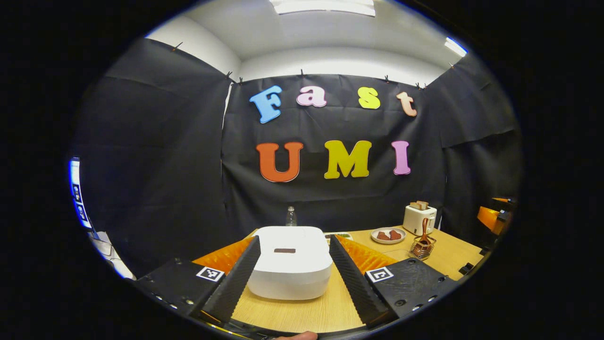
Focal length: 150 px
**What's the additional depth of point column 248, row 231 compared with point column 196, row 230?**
27.4 cm

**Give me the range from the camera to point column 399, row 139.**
89.7 cm

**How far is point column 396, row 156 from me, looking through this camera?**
90.2 cm

